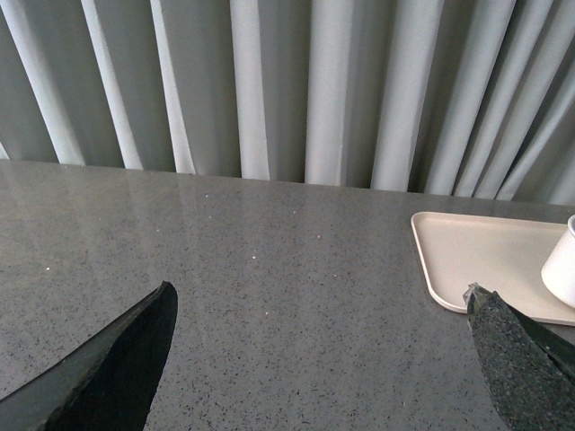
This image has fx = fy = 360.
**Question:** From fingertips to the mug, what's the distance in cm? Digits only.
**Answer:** 42.7

